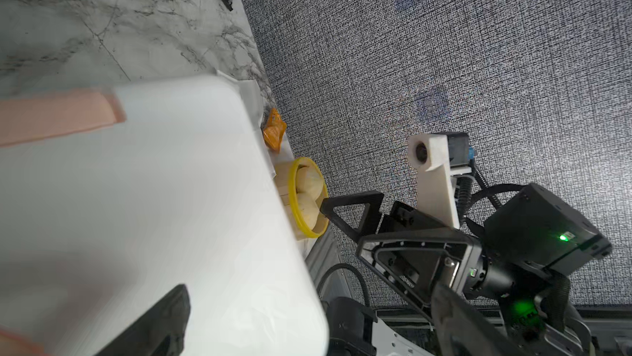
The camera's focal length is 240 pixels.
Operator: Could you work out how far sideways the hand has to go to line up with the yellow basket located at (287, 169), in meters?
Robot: 0.036 m left
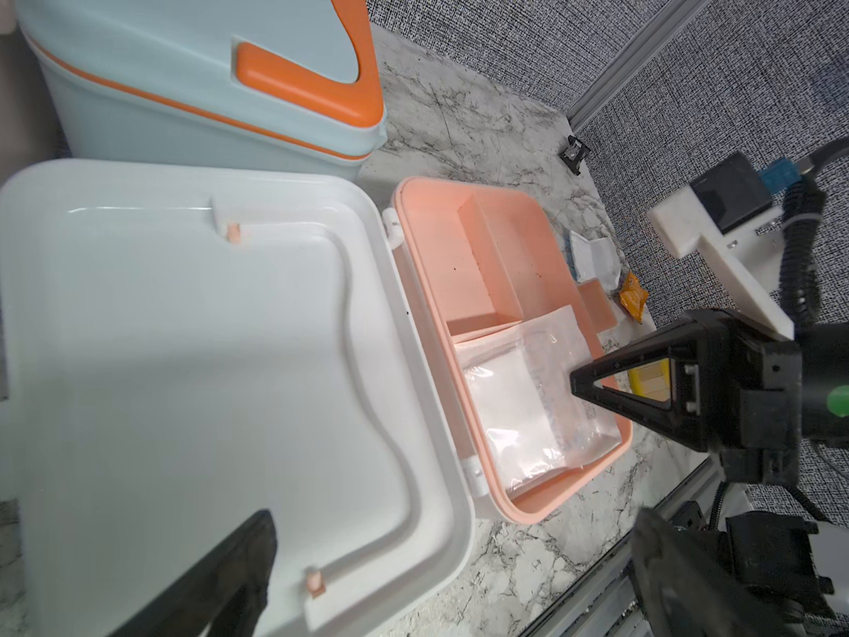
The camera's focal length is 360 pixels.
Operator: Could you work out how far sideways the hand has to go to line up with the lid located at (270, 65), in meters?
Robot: 0.086 m left
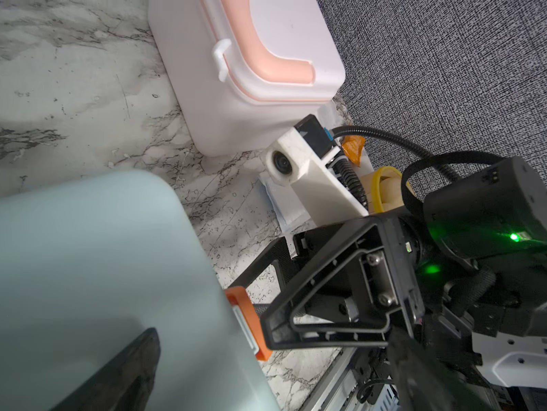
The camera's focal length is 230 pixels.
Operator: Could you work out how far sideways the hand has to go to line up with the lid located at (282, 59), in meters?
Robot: 0.013 m right
